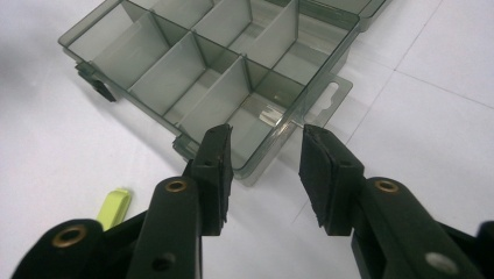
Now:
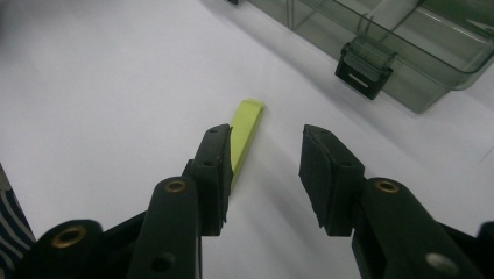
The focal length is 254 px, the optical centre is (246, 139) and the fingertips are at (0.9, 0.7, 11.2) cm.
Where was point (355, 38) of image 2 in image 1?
[180, 137]
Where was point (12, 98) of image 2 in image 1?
out of view
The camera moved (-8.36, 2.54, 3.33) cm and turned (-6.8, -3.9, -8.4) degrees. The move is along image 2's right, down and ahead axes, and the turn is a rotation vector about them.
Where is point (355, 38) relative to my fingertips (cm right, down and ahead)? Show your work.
In image 1: (180, 137)
Lens distortion: small
Without the rotation = (180, 137) rotated by (6.8, 3.9, 8.4) degrees = (201, 99)
Shift in x = 201 - 355 = -154 px
Pixels from centre = 201 - 246 = -45 px
Depth = (focal length * move right - pixels from centre * move ahead) / shift = (254 * (-8.36) - (-45) * 3.33) / (-154) = (-2123.44 - (-149.85)) / (-154) = -1973.59 / (-154) = 12.8 cm
Right of the camera = (x - centre x) * depth / focal length = (355 - 246) * 12.8 / 254 = 5.5 cm
Down from the camera = (y - centre y) * depth / focal length = (38 - 139) * 12.8 / 254 = -5.1 cm
From the fingertips = (right, down, depth) - fingertips = (5.5, -5.1, 12.8) - (0.9, 0.7, 11.2) = (4.6, -5.8, 1.6) cm
Would closing now pinch that exact spot? no
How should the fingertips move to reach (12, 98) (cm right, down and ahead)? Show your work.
In image 1: out of view, so can't triangulate
Estimated depth ≈ 20.2 cm
Right of the camera ≈ -18.8 cm
Down from the camera ≈ -3.3 cm
From the fingertips = (right, down, depth) - fingertips = (-18.8, -3.3, 20.2) - (0.9, 0.7, 11.2) = (-19.7, -4.0, 9.0) cm
Would closing now pinch that exact spot? no
